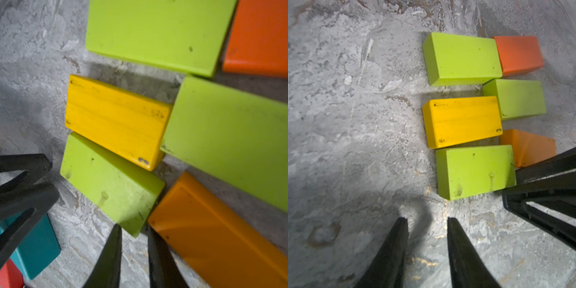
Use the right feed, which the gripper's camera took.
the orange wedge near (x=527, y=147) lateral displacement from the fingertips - right: 77 mm
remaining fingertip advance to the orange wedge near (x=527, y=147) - 45 mm
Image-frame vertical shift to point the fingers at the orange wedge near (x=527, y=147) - up
